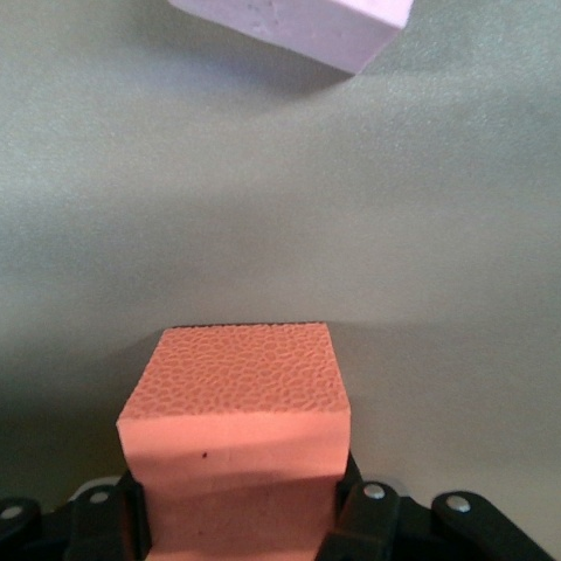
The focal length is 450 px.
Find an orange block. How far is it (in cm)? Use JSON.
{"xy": [235, 420], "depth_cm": 11.3}
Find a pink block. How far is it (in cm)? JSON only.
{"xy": [341, 34], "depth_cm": 11.0}
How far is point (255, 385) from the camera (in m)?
0.126
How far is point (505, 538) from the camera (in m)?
0.094
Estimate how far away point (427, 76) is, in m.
0.147
